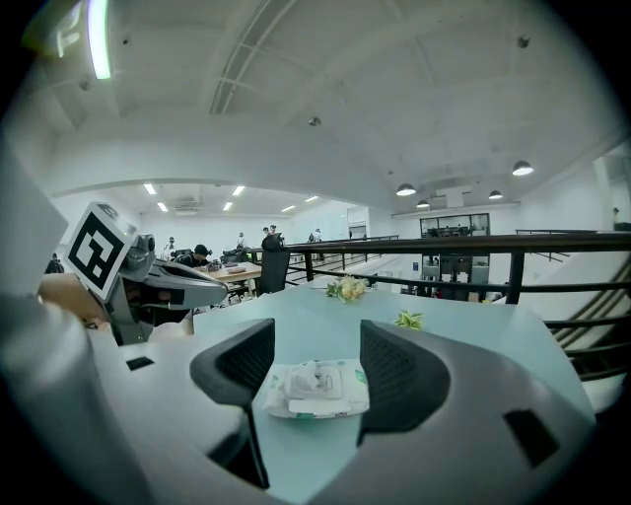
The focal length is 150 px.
Tell me the distance between the spot at column 353, row 197 and the pack located at column 315, row 388. Around 4.49 m.
Which one is closer up, the spot at column 345, row 156 or the pack located at column 315, row 388? The pack located at column 315, row 388.
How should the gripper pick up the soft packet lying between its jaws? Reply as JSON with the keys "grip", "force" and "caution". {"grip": "close the jaws on opposite sides of the packet", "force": "gentle", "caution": "avoid squeezing hard, as the soft packaging can crumple"}
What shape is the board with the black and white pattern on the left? It is square.
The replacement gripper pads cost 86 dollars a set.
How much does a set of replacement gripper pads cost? A set costs 86 dollars.
So which is further, the spot at column 341, row 117 or the spot at column 400, row 149? The spot at column 400, row 149.
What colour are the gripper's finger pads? They are black.
